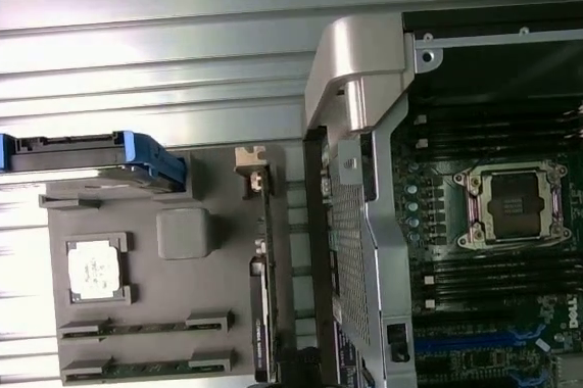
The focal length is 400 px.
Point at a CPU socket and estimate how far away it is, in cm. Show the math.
Location: (512, 198)
Endpoints: (466, 208), (560, 202)
Size in the image = √((560 − 466)² + (208 − 202)²) = 94 px
True size ≈ 8.4 cm
Depth = focal length × true size ÷ size in the image = 400 × 8.4 ÷ 94 = 35.7 cm
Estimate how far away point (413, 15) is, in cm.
20.0
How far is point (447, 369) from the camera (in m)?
0.35
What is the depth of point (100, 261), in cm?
34.8
